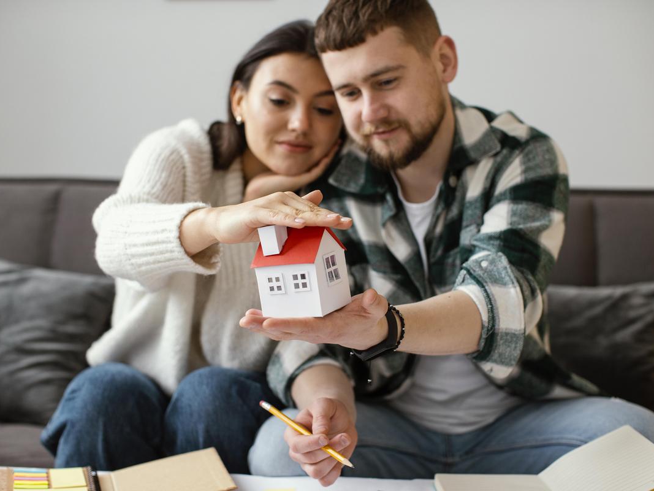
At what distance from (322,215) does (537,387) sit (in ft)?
2.14

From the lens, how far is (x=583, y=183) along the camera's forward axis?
1932 millimetres

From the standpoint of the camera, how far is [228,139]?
1338 mm

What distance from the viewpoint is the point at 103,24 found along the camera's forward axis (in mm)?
2068

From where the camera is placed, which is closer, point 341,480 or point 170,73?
point 341,480

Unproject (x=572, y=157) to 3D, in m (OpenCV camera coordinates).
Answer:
(0.70, -0.25, 1.91)

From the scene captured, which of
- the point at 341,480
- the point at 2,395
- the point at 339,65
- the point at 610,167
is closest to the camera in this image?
the point at 341,480

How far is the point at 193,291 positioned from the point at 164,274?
6.5 inches

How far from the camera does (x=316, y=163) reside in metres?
1.34

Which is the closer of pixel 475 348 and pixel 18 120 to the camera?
pixel 475 348

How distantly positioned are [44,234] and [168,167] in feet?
2.55

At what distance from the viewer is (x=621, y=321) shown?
5.04 ft

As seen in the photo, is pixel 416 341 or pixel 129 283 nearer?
pixel 416 341

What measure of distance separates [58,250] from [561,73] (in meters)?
1.49

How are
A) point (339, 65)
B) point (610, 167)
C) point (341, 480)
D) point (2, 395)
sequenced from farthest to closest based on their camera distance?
point (610, 167) > point (2, 395) > point (339, 65) > point (341, 480)

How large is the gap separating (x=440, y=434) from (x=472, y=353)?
24 cm

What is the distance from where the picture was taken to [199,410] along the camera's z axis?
118 centimetres

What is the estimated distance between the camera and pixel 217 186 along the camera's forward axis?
1339mm

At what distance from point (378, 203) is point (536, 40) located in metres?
0.89

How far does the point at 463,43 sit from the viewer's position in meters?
1.88

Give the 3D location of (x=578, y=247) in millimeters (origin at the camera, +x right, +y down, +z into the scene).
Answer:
(630, 4, 1665)

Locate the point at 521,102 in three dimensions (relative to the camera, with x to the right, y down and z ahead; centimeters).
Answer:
(56, -41, 190)

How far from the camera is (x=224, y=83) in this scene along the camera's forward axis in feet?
6.68
